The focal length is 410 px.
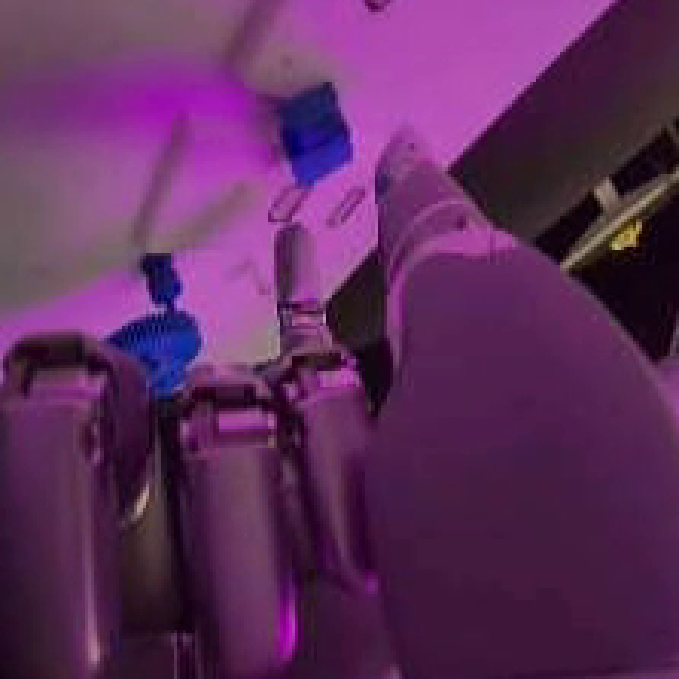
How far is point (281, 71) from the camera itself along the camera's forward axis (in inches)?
4.34

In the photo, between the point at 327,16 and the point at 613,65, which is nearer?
the point at 327,16

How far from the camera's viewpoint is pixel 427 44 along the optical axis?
0.421 ft

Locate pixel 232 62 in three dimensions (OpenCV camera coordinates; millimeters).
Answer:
(-32, -62, 105)

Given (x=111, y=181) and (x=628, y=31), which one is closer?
(x=111, y=181)

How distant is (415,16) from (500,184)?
21.3 centimetres

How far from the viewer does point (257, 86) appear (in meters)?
0.112

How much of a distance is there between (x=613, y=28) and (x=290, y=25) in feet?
0.659

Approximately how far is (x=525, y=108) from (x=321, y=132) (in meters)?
0.157

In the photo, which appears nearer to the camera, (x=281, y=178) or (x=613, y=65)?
(x=281, y=178)

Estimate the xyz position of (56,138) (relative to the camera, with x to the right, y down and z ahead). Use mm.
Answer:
(-79, -42, 94)

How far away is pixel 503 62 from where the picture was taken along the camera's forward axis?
160 millimetres

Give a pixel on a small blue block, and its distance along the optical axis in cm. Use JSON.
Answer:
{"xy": [312, 129], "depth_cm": 12.2}

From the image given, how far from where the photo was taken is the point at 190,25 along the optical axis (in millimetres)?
91

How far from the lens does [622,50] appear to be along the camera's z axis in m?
0.201

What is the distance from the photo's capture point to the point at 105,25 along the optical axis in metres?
0.079

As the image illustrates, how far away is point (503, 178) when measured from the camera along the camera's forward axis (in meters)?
0.292

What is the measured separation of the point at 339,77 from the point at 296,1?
0.108 feet
